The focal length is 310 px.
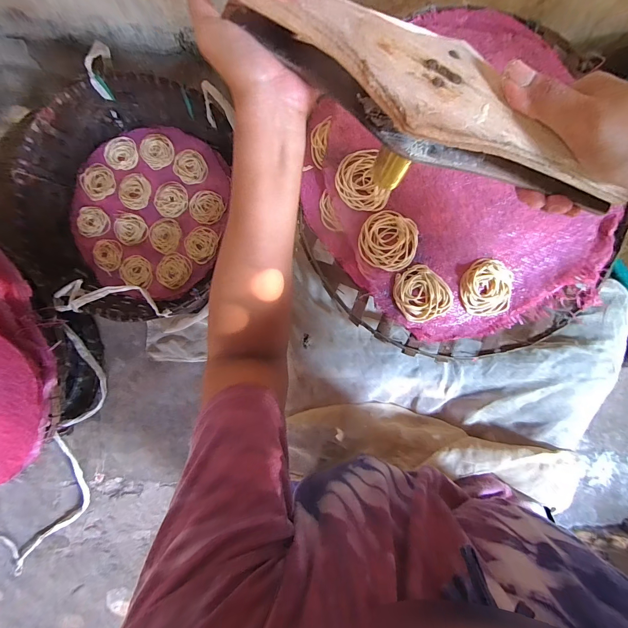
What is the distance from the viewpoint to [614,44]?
1.650 feet

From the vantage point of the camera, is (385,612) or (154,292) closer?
(385,612)

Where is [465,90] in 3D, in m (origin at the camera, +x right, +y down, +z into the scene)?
(0.096, -0.142, 0.196)

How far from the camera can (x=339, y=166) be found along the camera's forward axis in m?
0.377

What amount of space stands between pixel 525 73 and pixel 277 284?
224mm

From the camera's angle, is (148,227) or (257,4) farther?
(148,227)

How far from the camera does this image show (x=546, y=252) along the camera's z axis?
37.8 cm

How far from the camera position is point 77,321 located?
0.636 meters

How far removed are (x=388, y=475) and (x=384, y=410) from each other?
121 mm

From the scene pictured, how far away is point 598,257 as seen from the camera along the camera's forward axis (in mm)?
378

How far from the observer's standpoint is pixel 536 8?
0.464 metres

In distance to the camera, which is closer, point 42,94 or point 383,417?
point 383,417

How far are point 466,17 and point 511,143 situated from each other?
319 millimetres

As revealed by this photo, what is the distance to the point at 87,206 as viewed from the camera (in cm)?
65.2

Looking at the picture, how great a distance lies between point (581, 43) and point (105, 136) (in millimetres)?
906

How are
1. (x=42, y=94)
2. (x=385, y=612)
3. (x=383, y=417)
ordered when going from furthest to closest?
1. (x=42, y=94)
2. (x=383, y=417)
3. (x=385, y=612)

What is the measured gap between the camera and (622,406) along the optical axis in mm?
641

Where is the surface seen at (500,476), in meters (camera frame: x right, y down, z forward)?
(0.241, 0.210, 0.400)

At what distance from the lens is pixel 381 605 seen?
18.9 cm

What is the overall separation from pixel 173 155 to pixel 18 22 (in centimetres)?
39.8

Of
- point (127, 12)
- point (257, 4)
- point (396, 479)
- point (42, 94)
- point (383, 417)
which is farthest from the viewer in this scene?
point (42, 94)

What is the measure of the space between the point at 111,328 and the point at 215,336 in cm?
48.8

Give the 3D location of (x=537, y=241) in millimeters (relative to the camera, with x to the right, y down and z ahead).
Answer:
(271, -89, 376)
